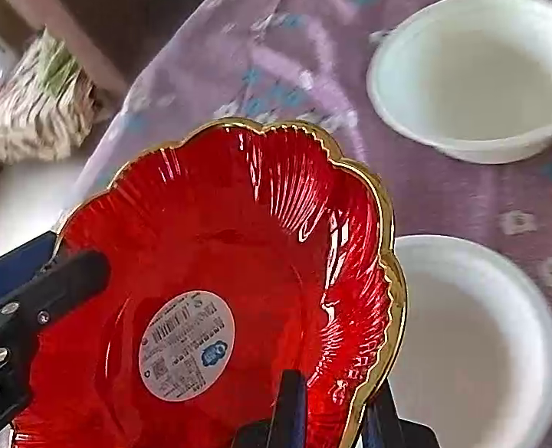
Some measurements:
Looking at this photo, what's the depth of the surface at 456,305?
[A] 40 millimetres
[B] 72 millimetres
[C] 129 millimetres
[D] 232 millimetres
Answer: [D]
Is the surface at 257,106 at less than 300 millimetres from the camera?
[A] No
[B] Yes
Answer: [A]
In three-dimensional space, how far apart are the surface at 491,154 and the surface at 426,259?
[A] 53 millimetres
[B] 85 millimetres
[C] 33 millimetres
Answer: [B]
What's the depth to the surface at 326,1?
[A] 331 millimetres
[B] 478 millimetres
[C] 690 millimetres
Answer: [B]
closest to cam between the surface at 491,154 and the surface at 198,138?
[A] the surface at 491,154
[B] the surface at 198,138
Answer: [B]
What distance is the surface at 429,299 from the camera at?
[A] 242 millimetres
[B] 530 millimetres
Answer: [A]
